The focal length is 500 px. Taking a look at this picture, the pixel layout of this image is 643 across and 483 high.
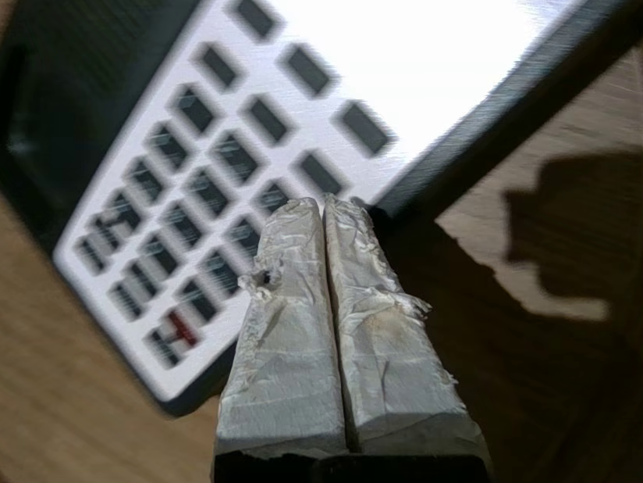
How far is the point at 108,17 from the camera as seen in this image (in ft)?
0.467

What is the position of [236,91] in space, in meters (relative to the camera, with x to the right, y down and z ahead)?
(-0.023, -0.040, 0.133)

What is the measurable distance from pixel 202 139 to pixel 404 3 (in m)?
0.064

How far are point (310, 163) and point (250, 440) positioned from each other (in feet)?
0.255

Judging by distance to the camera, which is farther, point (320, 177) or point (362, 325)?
point (320, 177)

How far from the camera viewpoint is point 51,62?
0.159m

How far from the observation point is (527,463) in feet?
0.545

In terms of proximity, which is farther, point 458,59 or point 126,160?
point 126,160

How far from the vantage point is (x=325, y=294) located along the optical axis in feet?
0.311

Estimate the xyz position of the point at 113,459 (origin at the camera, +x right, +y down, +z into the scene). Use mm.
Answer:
(-95, 99, 219)

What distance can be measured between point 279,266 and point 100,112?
9.6cm

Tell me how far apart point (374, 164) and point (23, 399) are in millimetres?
223

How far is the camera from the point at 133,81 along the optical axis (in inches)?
5.72

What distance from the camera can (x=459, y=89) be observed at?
0.373 feet

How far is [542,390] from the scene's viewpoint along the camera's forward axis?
16.3 cm

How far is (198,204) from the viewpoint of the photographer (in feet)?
0.486

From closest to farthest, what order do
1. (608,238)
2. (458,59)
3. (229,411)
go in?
(229,411)
(458,59)
(608,238)

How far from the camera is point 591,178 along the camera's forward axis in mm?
152

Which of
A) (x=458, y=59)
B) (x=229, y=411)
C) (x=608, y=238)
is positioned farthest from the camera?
(x=608, y=238)

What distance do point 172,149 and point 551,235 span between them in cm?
11.6

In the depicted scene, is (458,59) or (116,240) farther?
(116,240)

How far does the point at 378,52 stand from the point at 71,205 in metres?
0.119

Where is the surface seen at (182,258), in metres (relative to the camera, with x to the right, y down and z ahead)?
(-0.044, 0.005, 0.156)
